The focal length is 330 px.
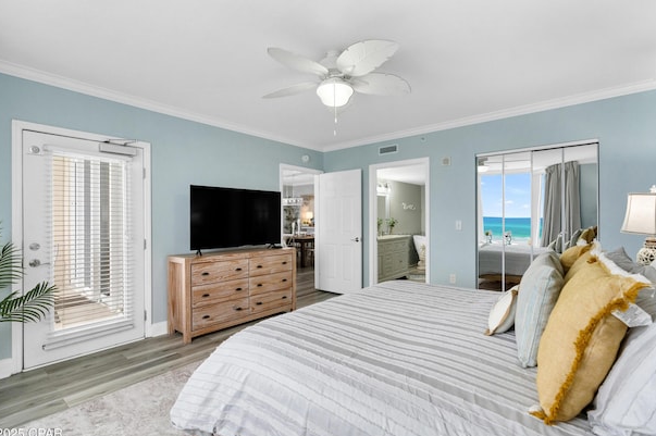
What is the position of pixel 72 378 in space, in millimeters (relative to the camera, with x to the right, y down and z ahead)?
(-2045, 1291, 2624)

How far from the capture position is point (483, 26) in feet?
7.07

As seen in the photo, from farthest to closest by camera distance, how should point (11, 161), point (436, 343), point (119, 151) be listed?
1. point (119, 151)
2. point (11, 161)
3. point (436, 343)

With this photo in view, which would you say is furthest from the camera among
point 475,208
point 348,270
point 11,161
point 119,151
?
point 348,270

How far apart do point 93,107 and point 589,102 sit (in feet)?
16.3

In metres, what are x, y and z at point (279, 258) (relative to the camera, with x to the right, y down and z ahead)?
(-0.64, 0.53, 4.28)

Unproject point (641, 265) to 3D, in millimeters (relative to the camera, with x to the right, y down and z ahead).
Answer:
(1518, 232, 1552)

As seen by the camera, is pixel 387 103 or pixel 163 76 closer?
pixel 163 76

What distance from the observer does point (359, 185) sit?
5158 millimetres

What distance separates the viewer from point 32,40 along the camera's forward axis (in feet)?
7.73

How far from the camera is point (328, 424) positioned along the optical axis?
1099mm

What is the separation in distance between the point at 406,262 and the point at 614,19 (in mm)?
5601

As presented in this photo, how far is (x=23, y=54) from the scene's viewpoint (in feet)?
8.37

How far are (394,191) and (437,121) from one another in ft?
14.6

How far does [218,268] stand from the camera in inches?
142

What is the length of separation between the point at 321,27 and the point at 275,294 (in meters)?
3.13

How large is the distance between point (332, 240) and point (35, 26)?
13.8 ft

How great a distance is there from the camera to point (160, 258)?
3.63 m

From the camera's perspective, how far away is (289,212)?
34.2 feet

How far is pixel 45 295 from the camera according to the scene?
2.80m

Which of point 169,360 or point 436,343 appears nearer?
point 436,343

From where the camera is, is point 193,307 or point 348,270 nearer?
point 193,307

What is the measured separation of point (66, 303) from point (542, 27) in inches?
173
